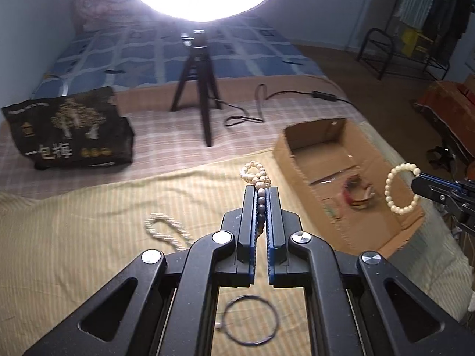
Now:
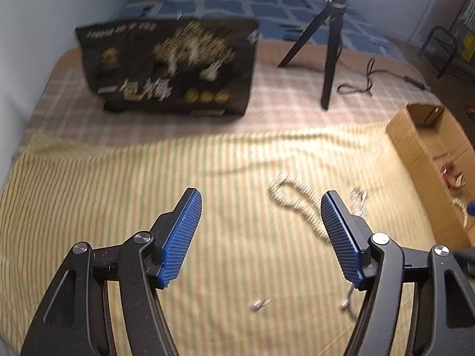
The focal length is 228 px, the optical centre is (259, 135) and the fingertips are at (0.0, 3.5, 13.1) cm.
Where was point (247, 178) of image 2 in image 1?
[129, 217]
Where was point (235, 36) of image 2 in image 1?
[101, 103]
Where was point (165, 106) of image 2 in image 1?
[72, 161]
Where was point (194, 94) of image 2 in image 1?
[86, 152]
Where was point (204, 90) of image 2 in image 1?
[92, 148]
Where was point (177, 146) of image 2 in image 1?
[80, 195]
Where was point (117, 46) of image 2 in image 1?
[29, 120]
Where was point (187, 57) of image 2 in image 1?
[73, 124]
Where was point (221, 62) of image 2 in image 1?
[97, 124]
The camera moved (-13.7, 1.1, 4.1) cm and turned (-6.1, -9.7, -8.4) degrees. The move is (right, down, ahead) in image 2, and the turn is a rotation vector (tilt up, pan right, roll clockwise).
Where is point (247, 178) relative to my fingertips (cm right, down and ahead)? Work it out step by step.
In image 1: (129, 217)
Lens distortion: too large to triangulate
Depth by eye ≈ 26.9 cm
Right of the camera = (x − centre x) × depth / focal length = (247 − 259) × 26.9 / 228 = -1.4 cm
Down from the camera = (y − centre y) × depth / focal length = (178 − 135) × 26.9 / 228 = 5.1 cm
From the fingertips = (right, down, depth) − fingertips = (-1.4, 5.1, 26.9) − (0.0, 3.5, 13.1) = (-1.4, 1.6, 13.8) cm
Between the fingers? no
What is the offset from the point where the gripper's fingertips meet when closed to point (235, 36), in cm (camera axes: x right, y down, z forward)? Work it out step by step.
In image 1: (101, 103)
Lens distortion: too large to triangulate
Depth by eye ≈ 24.0 cm
Right of the camera ≈ -2.7 cm
Down from the camera ≈ -11.2 cm
From the fingertips = (right, down, depth) − fingertips = (-2.7, -11.2, 24.0) − (0.0, 3.5, 13.1) = (-2.7, -14.7, 10.9) cm
Between the fingers? no
